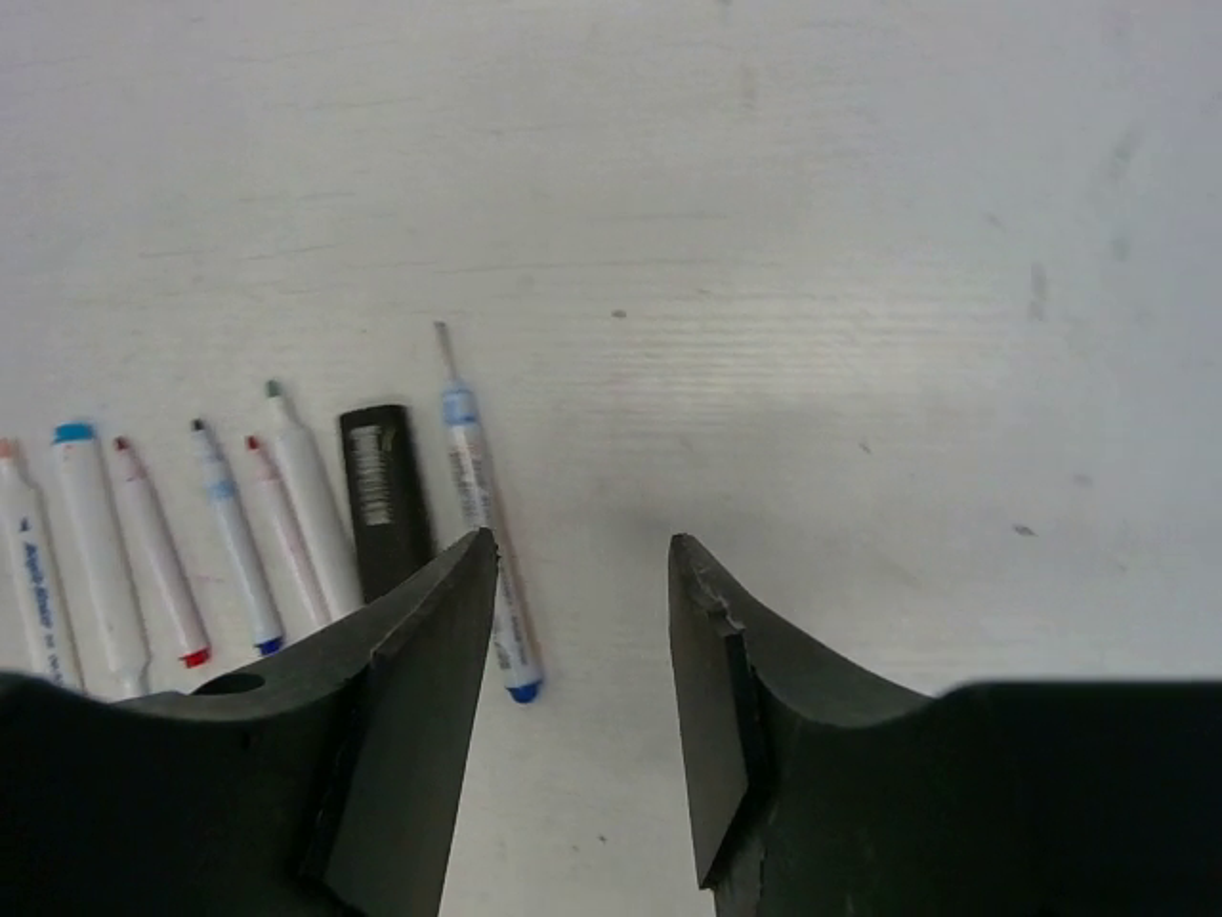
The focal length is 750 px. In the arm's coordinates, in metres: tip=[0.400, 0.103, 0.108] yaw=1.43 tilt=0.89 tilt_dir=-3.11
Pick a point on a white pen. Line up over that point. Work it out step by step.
White pen: pixel (138, 495)
Spot straight below the gripper: (652, 516)
Error right in the picture ≈ -0.187 m
Error up in the picture ≈ 0.004 m
Picture right, in the arm's axes = (cos(yaw), sin(yaw)) = (cos(1.43), sin(1.43)) = (0.140, 0.990)
Picture up, in the arm's axes = (-sin(yaw), cos(yaw)) = (-0.990, 0.140)
Move = error right * picture right + error up * picture up = -0.187 * (0.140, 0.990) + 0.004 * (-0.990, 0.140) = (-0.030, -0.185) m
Target = tip + move = (0.400, 0.103) + (-0.030, -0.185) = (0.370, -0.082) m
Distance to move = sqrt((-0.030)^2 + (-0.185)^2) = 0.187 m
Already lined up (within 0.02 m)? 0.187 >= 0.02, so no
